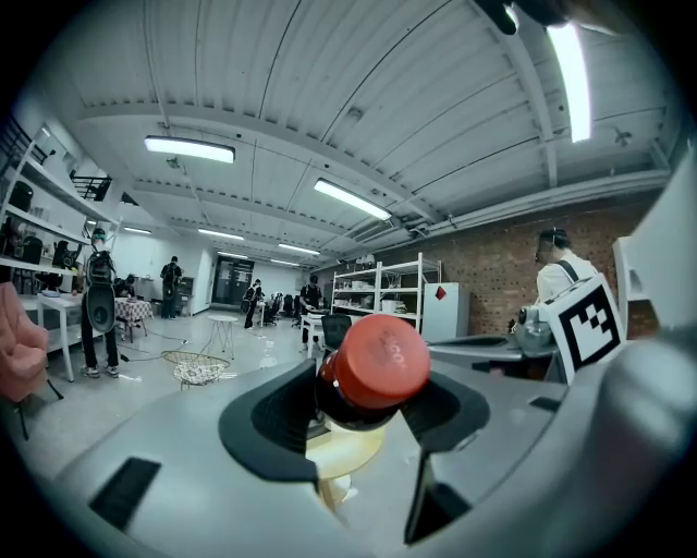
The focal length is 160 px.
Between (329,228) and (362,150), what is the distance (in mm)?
2239

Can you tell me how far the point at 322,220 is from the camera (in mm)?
3680

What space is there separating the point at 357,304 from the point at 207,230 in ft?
14.48

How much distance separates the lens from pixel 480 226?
225.8cm

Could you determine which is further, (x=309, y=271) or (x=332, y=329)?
(x=309, y=271)

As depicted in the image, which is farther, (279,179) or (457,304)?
(279,179)

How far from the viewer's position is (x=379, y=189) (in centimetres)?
210.6

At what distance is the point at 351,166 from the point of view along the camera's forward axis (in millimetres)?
1784

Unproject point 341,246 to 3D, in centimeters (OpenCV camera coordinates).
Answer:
(-31.7, -97.8, 517.7)

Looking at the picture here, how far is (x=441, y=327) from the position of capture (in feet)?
6.73

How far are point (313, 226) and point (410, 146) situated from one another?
2612mm

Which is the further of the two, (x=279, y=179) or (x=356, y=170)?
(x=279, y=179)

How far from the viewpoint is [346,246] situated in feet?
16.84

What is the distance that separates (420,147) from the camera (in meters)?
1.53

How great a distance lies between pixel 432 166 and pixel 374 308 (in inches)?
102.76

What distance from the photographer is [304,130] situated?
143.2cm

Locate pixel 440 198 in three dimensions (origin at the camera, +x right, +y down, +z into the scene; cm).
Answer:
(149.0, -131.6, 240.4)
